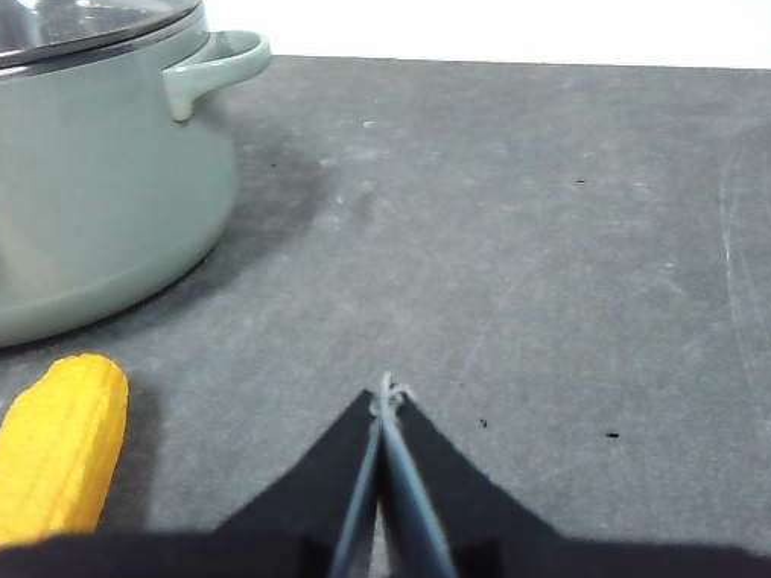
### How much do the fingers need to go left or right to get in line with the pot at pixel [41, 196]?
left: 14.2 cm

### In the photo, does the corn at pixel [29, 481] appear to the left of the hand?
yes

### Range to the corn at pixel [29, 481]?
22.4 cm

### how much further does the gripper need to advance to be level with the pot at pixel [41, 196]
16.0 cm

### Tell me whether the corn at pixel [29, 481] is above or below the gripper axis in the wrist view, and how far.
down: 7.2 cm

